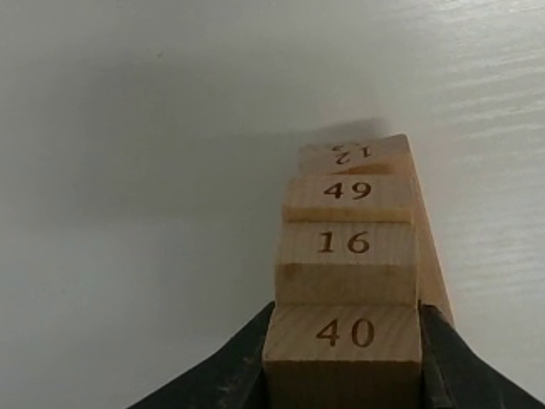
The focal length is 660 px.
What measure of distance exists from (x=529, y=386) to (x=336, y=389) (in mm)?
110

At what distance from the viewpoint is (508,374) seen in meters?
0.19

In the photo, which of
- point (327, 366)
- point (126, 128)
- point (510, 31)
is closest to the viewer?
point (327, 366)

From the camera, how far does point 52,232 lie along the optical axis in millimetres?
185

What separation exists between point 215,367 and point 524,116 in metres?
0.10

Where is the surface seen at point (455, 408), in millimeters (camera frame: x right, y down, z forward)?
(23, 26, 80)

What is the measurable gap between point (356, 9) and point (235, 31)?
0.094 ft

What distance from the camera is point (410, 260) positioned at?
0.11 metres

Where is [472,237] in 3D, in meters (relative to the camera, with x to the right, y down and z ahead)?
(0.054, 0.009, 0.171)

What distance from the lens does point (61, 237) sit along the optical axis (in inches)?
7.29

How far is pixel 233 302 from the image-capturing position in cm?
18.7

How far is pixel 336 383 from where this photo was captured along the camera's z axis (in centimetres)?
10.4

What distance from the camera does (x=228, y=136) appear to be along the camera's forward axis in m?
0.17

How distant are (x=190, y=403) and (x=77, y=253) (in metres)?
0.11

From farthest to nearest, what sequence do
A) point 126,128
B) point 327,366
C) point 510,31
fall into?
point 126,128, point 510,31, point 327,366

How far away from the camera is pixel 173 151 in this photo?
172mm

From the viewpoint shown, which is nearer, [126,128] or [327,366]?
[327,366]

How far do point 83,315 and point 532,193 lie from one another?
0.13 metres

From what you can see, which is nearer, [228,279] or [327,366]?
[327,366]

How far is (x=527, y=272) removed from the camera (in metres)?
0.17

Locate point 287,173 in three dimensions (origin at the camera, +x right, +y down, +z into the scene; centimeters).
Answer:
(0.4, -0.8, 17.1)

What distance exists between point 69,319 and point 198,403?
4.57 inches
